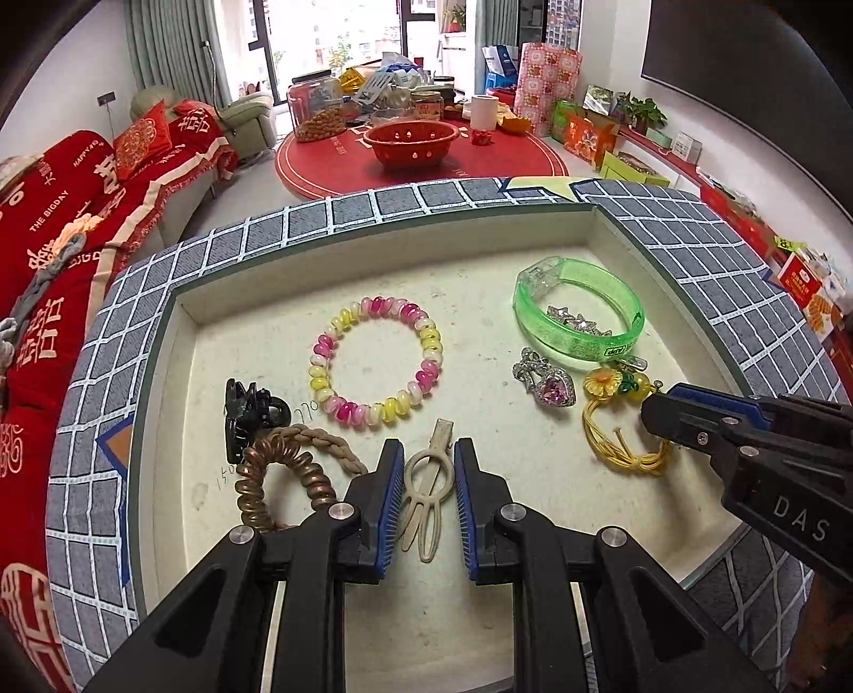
Input: Looking at this photo, is the matching heart pendant at pixel [552, 387] or the round red table at pixel [333, 165] farther from where the picture was taken?
Output: round red table
Input: Estimate how far from the lens the beige hair clip at pixel [427, 491] is. Report lengths in cm. Number only.
Output: 12
Input: Measure the straight-line distance from the beige hair clip at pixel [427, 491] to the cream tray at pixel [373, 235]. Report lengths in cm. Number only.
Output: 14
